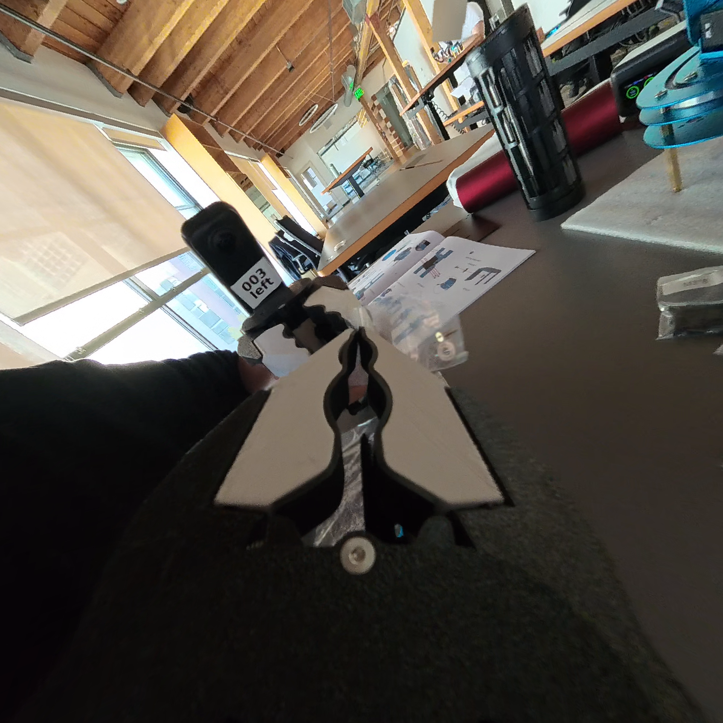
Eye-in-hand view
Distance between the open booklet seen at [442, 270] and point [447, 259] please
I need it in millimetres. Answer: 22 mm
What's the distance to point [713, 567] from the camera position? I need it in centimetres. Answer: 10.9 cm
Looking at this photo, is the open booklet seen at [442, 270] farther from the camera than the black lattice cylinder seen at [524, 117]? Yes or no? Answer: Yes
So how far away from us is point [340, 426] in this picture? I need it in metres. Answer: 0.325 m
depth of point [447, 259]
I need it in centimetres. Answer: 43.8 cm
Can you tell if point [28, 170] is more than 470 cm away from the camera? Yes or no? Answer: No
